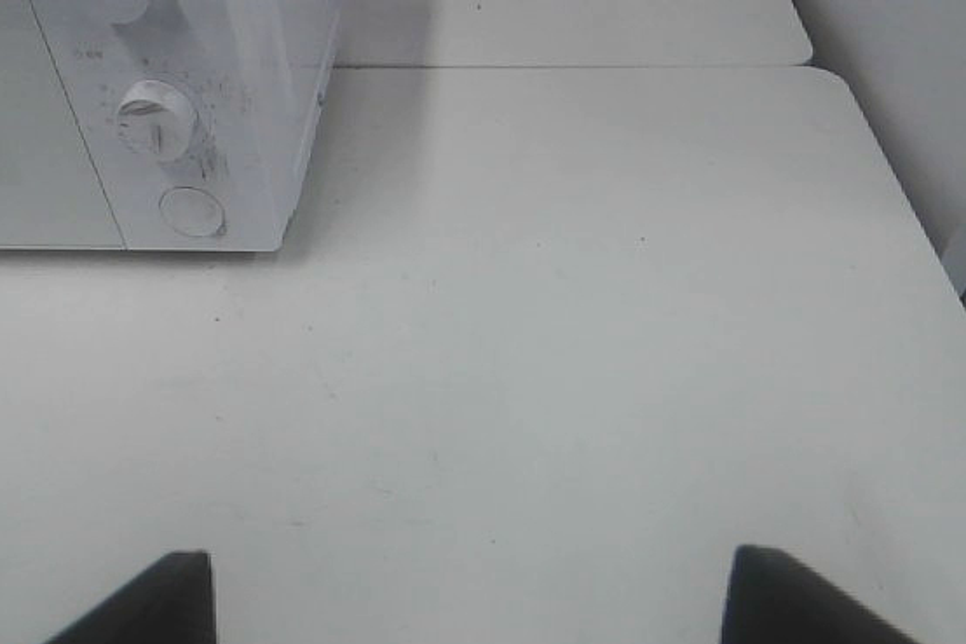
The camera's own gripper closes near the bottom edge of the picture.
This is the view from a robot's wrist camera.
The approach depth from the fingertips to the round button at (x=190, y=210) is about 406mm.
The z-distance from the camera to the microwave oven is 463mm.
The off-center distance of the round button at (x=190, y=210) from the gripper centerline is 150mm to the left.
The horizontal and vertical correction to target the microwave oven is 197mm to the left and 36mm up.
